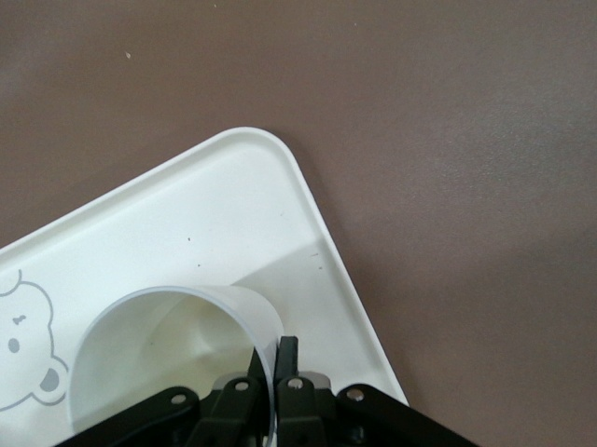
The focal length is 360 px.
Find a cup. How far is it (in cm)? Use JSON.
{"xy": [164, 337], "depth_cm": 18.1}
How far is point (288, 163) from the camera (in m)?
0.21
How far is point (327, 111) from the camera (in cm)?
21.1
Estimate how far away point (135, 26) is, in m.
0.23
